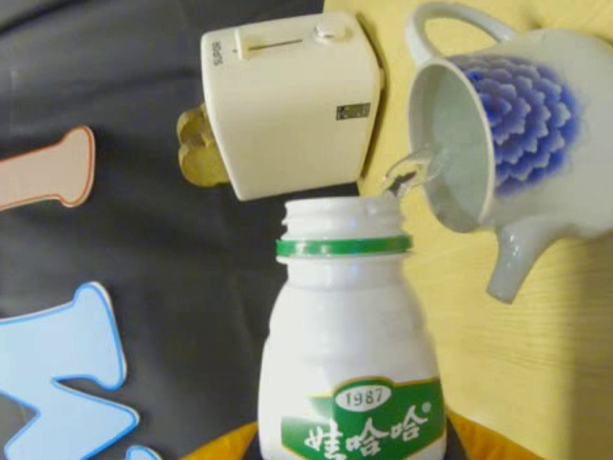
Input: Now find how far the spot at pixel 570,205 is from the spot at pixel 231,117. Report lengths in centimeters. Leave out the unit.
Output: 31.5
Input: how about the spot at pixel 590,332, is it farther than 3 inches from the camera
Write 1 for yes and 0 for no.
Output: 1
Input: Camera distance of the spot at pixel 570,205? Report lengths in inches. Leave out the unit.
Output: 3.9
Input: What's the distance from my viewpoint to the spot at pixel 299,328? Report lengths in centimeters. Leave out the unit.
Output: 10.4
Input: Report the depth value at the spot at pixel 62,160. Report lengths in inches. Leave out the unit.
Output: 24.5
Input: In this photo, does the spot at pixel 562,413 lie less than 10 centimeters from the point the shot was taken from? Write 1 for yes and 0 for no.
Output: 0
